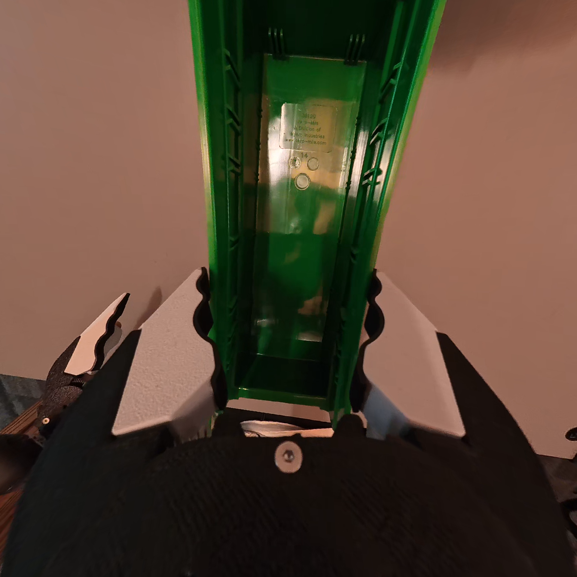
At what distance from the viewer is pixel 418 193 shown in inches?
11.22

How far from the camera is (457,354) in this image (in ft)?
0.256

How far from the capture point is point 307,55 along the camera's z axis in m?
0.165

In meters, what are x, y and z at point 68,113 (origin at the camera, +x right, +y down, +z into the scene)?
(-0.255, -0.202, 0.280)

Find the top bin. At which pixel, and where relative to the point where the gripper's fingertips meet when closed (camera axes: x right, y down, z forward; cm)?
[306, 218], offset (1.4, -4.1, 3.9)

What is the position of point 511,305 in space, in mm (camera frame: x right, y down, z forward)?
(303, 23, 329)

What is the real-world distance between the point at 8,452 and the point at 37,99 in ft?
1.184

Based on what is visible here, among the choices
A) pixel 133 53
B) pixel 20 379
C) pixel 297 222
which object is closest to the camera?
pixel 297 222

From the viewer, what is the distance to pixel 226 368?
0.170 m

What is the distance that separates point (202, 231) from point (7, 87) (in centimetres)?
25.9

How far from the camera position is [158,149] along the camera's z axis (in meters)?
0.289

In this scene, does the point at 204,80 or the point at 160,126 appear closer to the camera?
the point at 204,80

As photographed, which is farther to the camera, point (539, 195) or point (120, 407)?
point (539, 195)

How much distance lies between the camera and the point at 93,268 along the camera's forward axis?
0.358m

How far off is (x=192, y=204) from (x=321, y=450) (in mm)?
323

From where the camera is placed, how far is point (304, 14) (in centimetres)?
14.1

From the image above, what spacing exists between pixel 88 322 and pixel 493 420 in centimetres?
50.8

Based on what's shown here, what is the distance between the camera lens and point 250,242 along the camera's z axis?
18.8 centimetres
